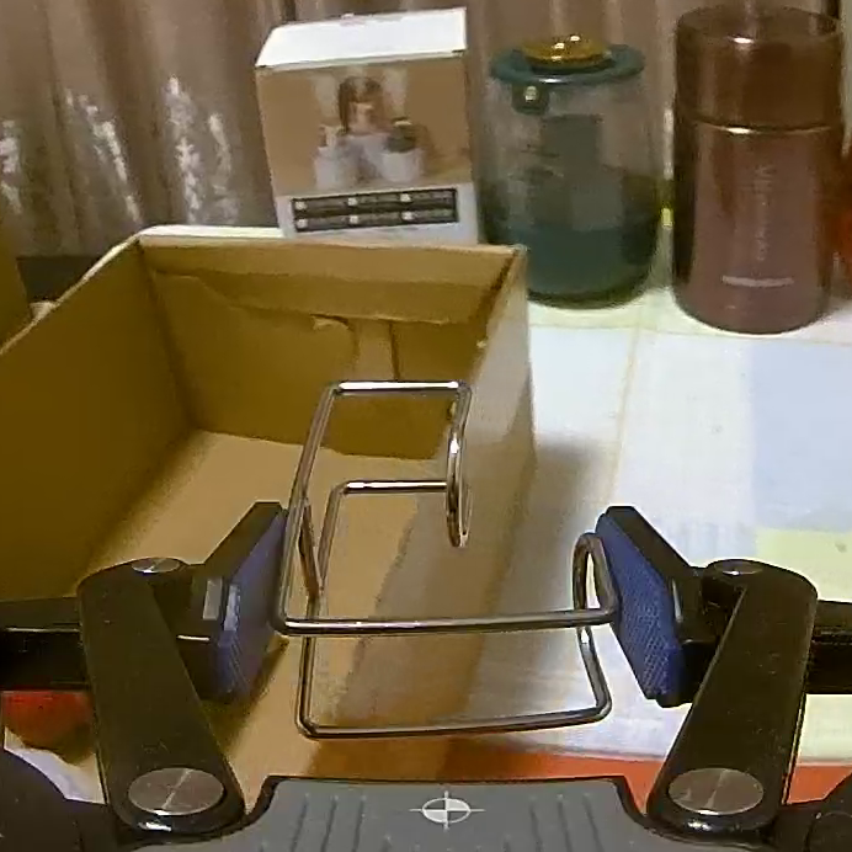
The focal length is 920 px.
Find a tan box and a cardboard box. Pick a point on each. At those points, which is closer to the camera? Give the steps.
Tan box: pixel (128, 429), depth ≈ 47.6 cm
Cardboard box: pixel (361, 100), depth ≈ 56.2 cm
Compare the depths: 47.6 < 56.2
Answer: tan box
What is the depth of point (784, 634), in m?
0.080
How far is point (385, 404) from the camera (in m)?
0.480
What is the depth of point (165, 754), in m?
0.062
